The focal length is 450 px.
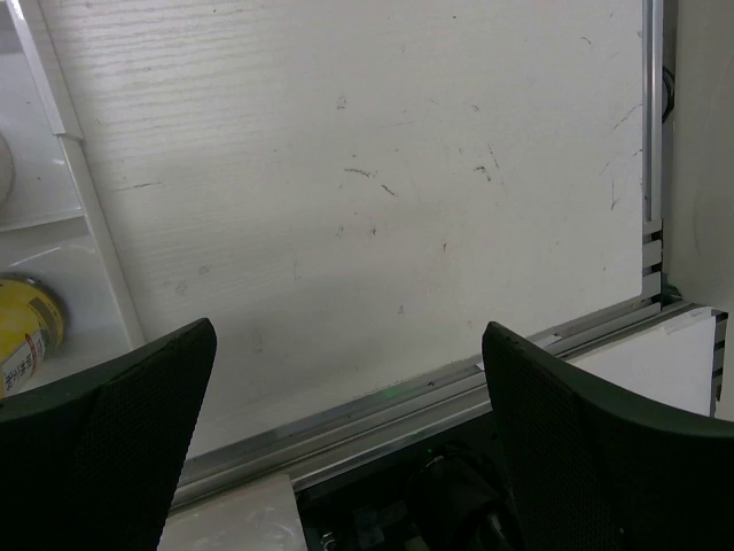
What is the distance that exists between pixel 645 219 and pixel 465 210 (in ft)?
0.624

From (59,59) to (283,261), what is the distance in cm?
13.9

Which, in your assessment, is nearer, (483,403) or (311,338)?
(311,338)

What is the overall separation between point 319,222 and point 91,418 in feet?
0.618

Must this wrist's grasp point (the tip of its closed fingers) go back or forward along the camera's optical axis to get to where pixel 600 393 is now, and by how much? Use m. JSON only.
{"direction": "back", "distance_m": 0.062}

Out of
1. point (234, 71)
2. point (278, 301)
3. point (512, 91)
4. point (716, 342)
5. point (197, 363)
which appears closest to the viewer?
point (197, 363)

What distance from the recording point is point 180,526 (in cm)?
26.3

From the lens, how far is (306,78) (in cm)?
24.0

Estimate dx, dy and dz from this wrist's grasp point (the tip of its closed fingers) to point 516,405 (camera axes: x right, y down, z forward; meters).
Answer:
(0.045, 0.015, -0.034)

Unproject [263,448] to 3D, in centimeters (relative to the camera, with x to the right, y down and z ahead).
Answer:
(-6.6, 10.5, 28.3)

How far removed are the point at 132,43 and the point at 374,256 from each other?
16.5 centimetres

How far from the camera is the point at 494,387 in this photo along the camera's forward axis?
0.134m

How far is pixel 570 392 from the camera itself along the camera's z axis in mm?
88

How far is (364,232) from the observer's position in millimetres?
271

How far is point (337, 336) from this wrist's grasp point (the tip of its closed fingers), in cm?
13.2

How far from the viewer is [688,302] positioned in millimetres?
421

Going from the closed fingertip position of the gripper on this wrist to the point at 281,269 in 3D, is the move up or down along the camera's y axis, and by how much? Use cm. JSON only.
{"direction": "up", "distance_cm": 2.4}

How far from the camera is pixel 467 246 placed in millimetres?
300

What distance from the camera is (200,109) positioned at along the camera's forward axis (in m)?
0.225

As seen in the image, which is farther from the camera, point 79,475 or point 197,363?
point 197,363

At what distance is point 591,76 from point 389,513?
0.337m

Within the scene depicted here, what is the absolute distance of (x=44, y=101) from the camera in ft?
0.554

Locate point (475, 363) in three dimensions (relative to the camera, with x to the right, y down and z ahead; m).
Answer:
(0.079, 0.059, 0.328)

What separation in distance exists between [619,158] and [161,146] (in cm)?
31.3

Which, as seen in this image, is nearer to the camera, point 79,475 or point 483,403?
point 79,475

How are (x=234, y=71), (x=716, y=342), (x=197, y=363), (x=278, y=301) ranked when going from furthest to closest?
(x=716, y=342) > (x=278, y=301) > (x=234, y=71) > (x=197, y=363)

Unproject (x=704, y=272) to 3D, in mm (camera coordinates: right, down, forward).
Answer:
(312, -9, 410)
